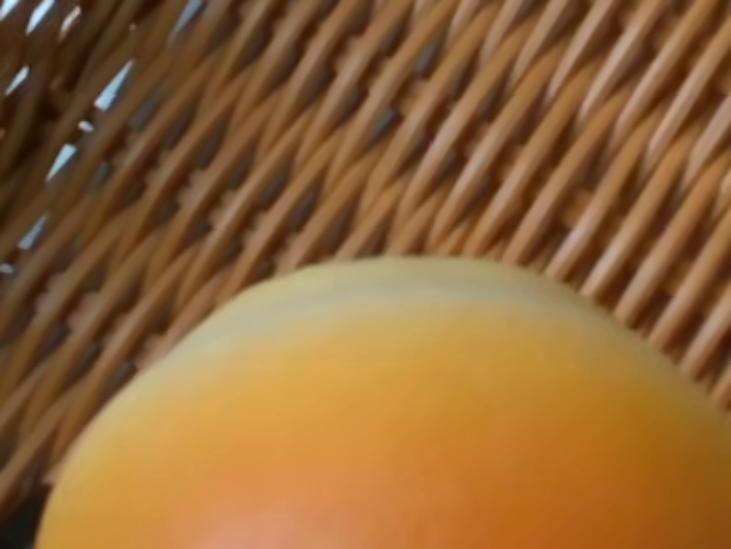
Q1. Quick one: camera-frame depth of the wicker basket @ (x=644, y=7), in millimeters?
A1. 165 mm

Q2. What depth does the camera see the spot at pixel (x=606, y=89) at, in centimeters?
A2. 16.6 cm

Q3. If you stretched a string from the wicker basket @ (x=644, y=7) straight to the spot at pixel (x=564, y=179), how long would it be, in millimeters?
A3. 25 mm

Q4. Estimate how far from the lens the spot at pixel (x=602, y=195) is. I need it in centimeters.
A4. 16.4 cm

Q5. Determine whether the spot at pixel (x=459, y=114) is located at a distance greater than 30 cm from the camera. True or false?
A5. false

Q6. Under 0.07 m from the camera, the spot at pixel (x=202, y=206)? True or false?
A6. false

